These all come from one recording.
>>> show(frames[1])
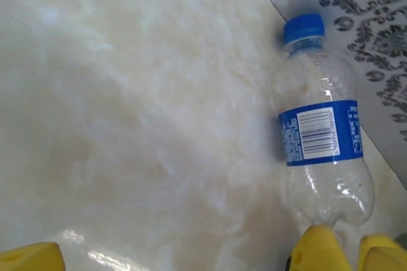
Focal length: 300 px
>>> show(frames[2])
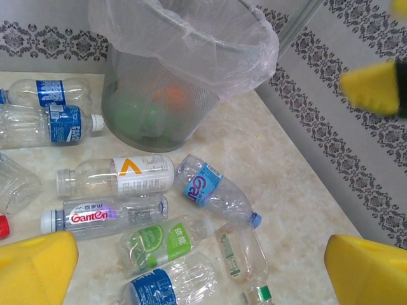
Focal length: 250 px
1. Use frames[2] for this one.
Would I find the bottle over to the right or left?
left
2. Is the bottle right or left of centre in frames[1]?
right
